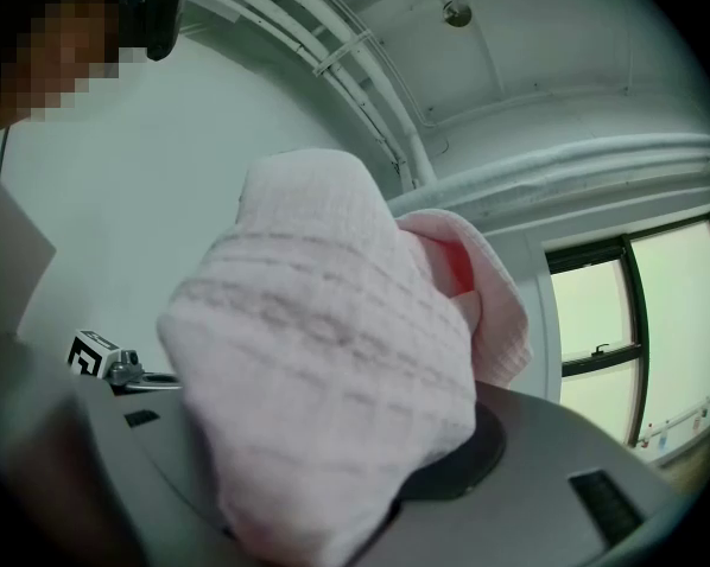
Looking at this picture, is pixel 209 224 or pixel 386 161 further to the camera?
pixel 386 161

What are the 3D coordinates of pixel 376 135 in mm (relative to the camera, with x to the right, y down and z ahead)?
(179, -1166, 1167)

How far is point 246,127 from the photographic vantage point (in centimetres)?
60.3

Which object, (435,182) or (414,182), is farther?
(414,182)

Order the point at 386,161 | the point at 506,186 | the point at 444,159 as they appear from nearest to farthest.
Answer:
the point at 506,186, the point at 444,159, the point at 386,161

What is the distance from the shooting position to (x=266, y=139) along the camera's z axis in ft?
2.282

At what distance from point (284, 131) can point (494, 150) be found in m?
1.612

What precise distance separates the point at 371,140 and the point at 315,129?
936 mm

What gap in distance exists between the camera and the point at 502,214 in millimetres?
1077

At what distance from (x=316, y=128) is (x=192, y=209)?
1.061 m

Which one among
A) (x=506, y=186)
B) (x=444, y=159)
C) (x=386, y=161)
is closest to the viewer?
(x=506, y=186)

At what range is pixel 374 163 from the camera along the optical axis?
5.452 feet

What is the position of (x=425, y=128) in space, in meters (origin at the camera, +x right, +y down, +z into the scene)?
(0.721, -1.552, 1.392)

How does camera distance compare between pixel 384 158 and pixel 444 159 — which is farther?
pixel 384 158

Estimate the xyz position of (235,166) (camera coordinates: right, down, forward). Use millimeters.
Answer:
(-488, -476, 570)

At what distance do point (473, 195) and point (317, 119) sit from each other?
1.208 metres

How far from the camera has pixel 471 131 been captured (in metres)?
1.194

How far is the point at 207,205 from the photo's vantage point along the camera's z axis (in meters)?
0.485

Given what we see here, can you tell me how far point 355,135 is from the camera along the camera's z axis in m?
1.442

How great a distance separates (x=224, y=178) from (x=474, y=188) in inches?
45.36

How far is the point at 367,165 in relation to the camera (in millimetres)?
1524

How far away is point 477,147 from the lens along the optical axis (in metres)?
1.149

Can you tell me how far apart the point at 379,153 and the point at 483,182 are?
4.775 ft
